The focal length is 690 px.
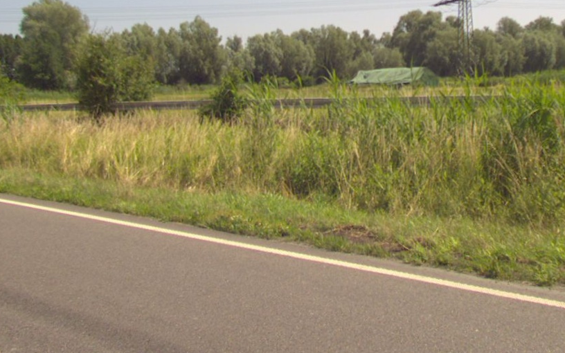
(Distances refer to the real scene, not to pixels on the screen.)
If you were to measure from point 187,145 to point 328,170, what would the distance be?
3147mm

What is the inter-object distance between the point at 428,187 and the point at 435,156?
0.62 meters

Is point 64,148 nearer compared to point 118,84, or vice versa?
point 64,148

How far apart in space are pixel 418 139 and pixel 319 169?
5.12 ft

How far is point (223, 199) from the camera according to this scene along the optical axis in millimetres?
9781

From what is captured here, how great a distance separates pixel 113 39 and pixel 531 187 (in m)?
22.3

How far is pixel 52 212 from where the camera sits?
945cm

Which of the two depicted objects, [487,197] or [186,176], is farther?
[186,176]

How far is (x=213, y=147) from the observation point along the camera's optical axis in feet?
41.0

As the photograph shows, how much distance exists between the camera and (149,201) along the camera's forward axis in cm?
989

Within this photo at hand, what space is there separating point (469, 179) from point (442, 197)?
0.41 metres

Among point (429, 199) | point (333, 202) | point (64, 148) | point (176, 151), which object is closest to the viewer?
point (429, 199)

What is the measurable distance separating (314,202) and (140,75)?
1963cm

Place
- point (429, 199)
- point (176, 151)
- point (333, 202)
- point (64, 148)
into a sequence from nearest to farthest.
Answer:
point (429, 199)
point (333, 202)
point (176, 151)
point (64, 148)

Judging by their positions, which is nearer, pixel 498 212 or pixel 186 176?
pixel 498 212

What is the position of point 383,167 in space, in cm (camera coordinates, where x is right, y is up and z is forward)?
(141, 12, 962)

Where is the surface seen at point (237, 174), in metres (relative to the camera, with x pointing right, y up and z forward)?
(-0.73, 0.05, 11.43)

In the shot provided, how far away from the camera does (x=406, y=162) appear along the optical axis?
985 centimetres

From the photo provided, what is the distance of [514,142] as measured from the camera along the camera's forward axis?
8.98 m

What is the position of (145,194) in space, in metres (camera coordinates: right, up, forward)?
(-2.16, -0.25, 11.08)

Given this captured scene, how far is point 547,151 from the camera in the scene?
875 centimetres

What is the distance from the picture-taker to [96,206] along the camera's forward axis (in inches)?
380

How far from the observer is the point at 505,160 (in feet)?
29.4
